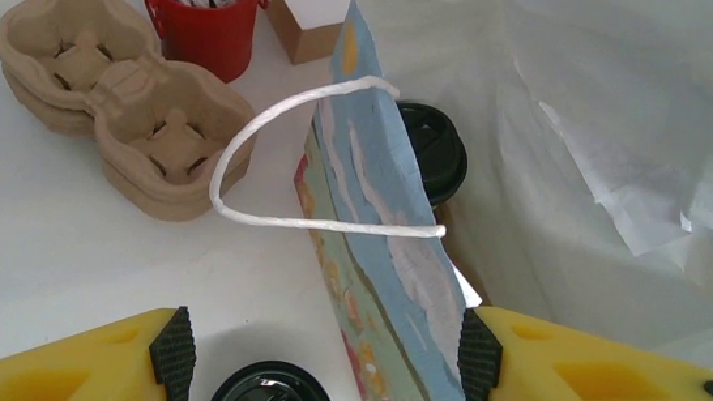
Looking at the image, how far left or right of the fingertips is the paper bag at (375, 273), in metres? Digits only. Use signs: + is right.
+0.031

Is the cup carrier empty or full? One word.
Empty

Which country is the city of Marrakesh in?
Morocco

How far ahead of the fingertips, in the direction they point, is the paper bag at (375, 273), in metres? Digits only.
0.164

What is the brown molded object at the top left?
It is a cardboard cup carrier.

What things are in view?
There is a paper bag with a white handle, a brown cup carrier, a red bucket, black lids, a box and yellow gripper fingers.

